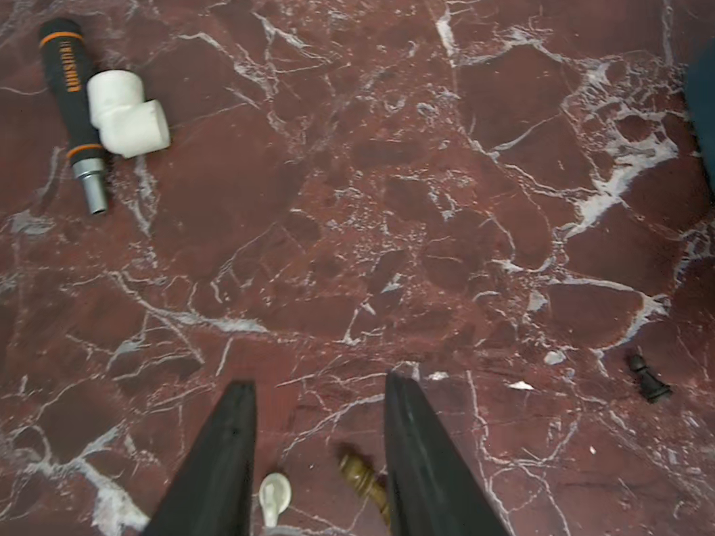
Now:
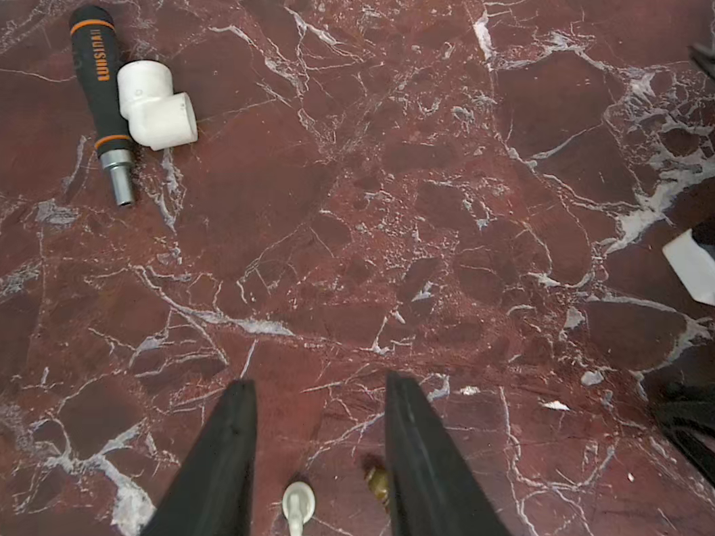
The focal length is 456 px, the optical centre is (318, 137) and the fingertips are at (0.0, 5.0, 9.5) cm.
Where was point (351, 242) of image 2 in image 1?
[322, 239]
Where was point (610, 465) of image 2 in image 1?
[573, 439]
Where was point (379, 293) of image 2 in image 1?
[349, 287]
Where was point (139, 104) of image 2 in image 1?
[109, 113]
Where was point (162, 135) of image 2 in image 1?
[134, 142]
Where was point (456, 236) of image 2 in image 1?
[423, 228]
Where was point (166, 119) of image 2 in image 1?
[137, 127]
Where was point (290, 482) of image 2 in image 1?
[266, 473]
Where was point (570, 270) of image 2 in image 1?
[532, 255]
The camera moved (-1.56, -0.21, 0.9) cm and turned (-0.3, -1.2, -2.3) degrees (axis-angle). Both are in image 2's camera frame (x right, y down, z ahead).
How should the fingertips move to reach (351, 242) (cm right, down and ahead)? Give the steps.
Same point in image 1: (322, 239)
Lens distortion: small
Without the rotation = (322, 239) rotated by (0.3, 1.2, 2.3) degrees = (327, 237)
Disparity in x = 327 - 351 = -24 px
Pixels from centre = 327 - 318 = 9 px
Depth = (focal length * move right - pixels from centre * move ahead) / disparity = (456 * (-1.56) - 9 * 0.9) / (-24) = (-711.36 - 8.1) / (-24) = -719.46 / (-24) = 30.0 cm
Right of the camera ≈ 2.2 cm
Down from the camera ≈ 6.5 cm
From the fingertips = (right, down, depth) - fingertips = (2.2, 6.5, 30.0) - (0.0, 5.0, 9.5) = (2.2, 1.5, 20.5) cm
Between the fingers? no
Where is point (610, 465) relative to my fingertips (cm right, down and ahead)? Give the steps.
Same point in image 1: (573, 439)
Lens distortion: small
Without the rotation = (573, 439) rotated by (0.3, 1.2, 2.3) degrees = (572, 449)
Disparity in x = 572 - 610 = -38 px
Pixels from centre = 572 - 318 = 254 px
Depth = (focal length * move right - pixels from centre * move ahead) / disparity = (456 * (-1.56) - 254 * 0.9) / (-38) = (-711.36 - 228.6) / (-38) = -939.96 / (-38) = 24.7 cm
Right of the camera ≈ 15.9 cm
Down from the camera ≈ 16.7 cm
From the fingertips = (right, down, depth) - fingertips = (15.9, 16.7, 24.7) - (0.0, 5.0, 9.5) = (15.9, 11.7, 15.2) cm
Between the fingers? no
